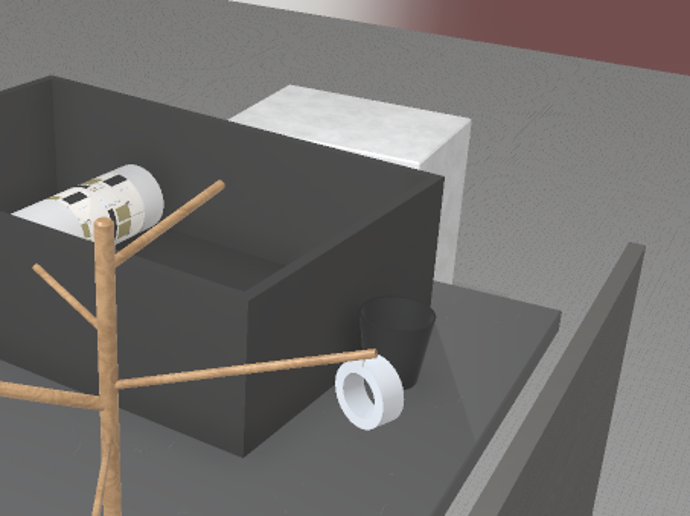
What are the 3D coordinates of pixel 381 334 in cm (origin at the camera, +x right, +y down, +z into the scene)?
(3.8, 7.9, 125.8)

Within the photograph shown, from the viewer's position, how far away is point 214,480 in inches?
44.28

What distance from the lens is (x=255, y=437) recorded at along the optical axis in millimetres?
1171

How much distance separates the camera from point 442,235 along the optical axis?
2.853 m

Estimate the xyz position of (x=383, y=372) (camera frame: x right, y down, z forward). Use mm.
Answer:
(25, 75, 801)

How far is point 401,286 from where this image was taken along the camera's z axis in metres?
1.385

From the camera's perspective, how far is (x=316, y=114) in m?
2.810

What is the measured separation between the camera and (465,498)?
2534 millimetres

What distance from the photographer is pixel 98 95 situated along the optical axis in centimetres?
162.1

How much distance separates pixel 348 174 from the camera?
146.0 cm

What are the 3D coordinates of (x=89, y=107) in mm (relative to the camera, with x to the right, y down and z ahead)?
(-343, -202, 1637)

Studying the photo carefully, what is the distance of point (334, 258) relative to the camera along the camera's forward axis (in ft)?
3.994
